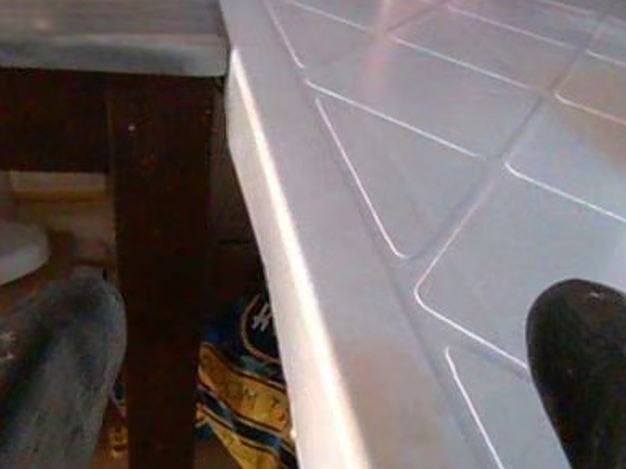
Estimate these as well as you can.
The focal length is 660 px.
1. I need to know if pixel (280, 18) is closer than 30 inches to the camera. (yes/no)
yes
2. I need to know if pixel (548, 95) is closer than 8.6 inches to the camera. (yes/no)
no
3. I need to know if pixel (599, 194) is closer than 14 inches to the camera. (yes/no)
yes
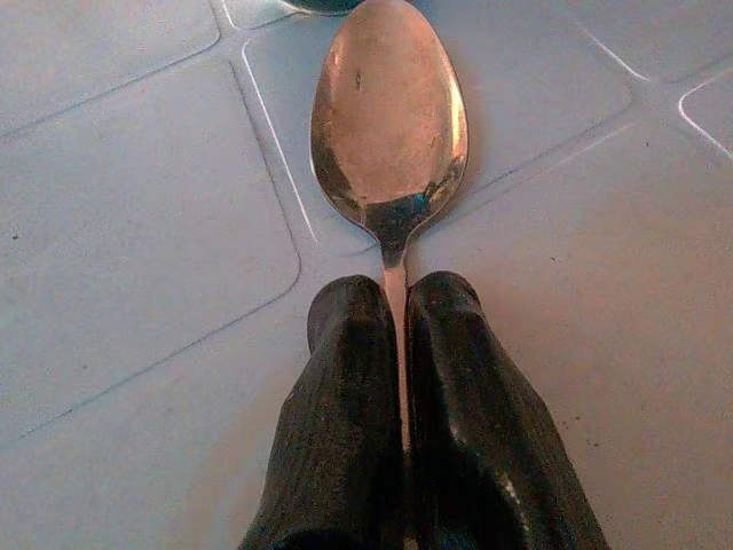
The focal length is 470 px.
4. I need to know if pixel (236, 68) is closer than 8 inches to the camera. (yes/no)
yes
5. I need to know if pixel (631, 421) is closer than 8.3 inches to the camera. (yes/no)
yes
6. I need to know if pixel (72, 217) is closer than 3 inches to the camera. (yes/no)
no
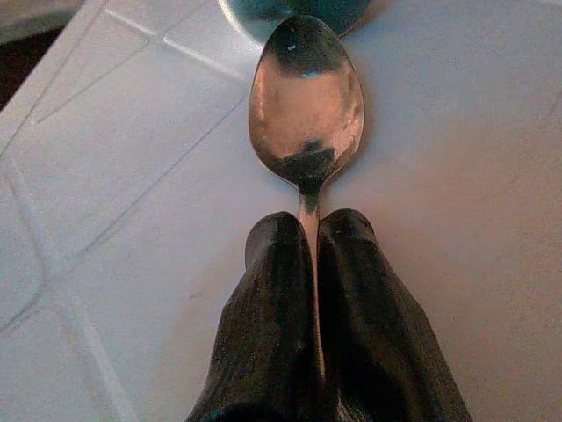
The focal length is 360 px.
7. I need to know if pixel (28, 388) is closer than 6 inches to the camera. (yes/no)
yes
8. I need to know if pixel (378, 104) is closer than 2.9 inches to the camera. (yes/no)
no
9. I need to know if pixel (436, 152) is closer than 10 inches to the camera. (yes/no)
yes
